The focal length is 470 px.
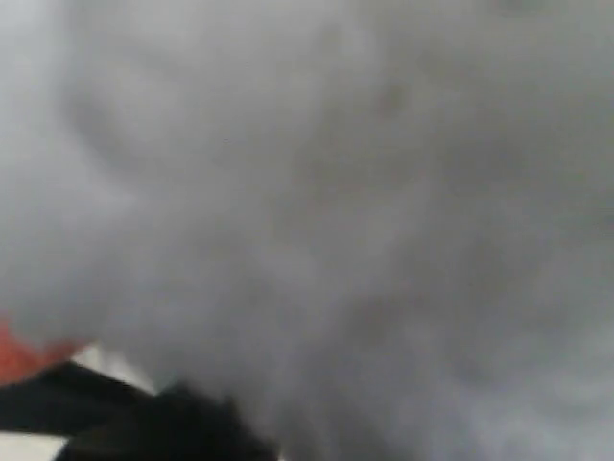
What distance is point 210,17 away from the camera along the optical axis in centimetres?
23.2

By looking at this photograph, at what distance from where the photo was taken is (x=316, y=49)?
8.63 inches

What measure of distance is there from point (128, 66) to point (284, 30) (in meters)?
0.079

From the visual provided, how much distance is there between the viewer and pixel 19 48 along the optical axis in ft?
0.817

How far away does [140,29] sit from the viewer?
0.776ft

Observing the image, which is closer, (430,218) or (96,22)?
(430,218)

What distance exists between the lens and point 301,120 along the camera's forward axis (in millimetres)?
214

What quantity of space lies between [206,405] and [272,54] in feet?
0.608

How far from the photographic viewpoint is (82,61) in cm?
24.0

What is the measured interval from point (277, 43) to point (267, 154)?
5.4 cm

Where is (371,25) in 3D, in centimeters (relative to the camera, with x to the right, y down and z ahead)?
(3.0, -8.5, 21.7)

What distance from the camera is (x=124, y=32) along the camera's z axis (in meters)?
0.238

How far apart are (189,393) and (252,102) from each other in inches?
6.56

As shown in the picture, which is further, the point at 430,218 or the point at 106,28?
the point at 106,28

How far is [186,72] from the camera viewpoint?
8.96 inches

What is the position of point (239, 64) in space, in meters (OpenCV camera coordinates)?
(-0.031, -0.069, 0.224)

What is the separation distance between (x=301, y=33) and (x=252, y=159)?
64mm

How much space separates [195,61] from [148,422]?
0.196 m

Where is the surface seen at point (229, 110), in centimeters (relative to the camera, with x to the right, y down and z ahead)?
(-3.5, -4.7, 22.0)

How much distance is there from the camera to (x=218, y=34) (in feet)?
0.752

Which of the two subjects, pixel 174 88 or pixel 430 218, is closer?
pixel 430 218
